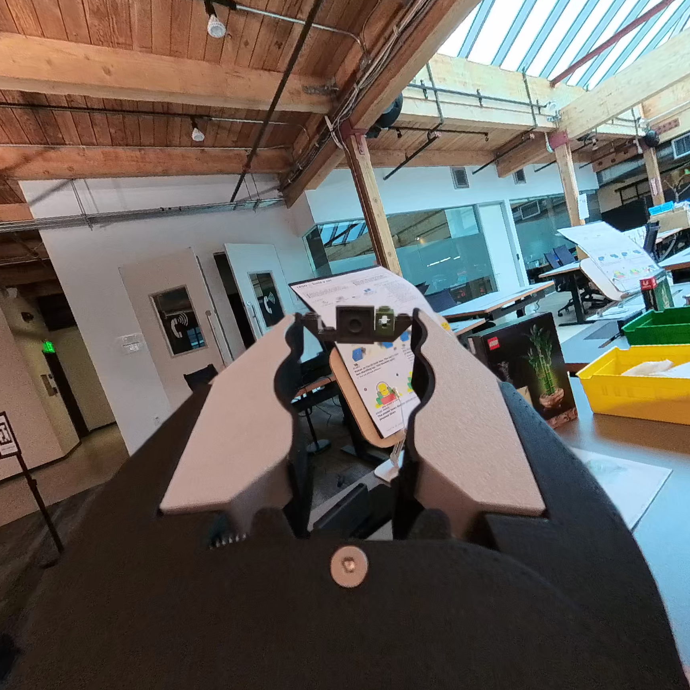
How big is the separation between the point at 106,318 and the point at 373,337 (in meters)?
4.747

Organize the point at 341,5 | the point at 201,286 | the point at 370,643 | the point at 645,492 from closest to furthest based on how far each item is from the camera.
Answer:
the point at 370,643 < the point at 645,492 < the point at 341,5 < the point at 201,286

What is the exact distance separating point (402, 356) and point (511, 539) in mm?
669

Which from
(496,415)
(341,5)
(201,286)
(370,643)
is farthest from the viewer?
(201,286)

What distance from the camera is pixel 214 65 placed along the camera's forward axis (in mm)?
2784

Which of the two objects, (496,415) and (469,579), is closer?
(469,579)

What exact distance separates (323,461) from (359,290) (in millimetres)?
2072

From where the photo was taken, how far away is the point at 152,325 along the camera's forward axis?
4114mm

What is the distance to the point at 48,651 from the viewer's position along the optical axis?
0.048 metres

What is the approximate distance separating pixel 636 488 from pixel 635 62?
7.158 m

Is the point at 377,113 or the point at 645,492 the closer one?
the point at 645,492

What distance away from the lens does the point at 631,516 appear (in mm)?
449

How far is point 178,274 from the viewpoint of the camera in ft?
13.417

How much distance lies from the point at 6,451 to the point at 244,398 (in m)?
3.293

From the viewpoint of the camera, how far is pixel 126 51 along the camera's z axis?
2488mm

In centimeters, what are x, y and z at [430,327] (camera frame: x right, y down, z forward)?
(3.2, -0.7, 11.7)

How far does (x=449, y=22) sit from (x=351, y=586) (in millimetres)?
3387

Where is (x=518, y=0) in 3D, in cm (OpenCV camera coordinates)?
(230.3, -455.4, 410.3)

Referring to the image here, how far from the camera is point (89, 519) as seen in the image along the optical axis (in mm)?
63

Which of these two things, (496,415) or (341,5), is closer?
(496,415)

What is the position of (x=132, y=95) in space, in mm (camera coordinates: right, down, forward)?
(-1642, -1942, 2566)

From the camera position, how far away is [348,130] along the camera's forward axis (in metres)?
3.403

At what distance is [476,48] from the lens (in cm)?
464.6
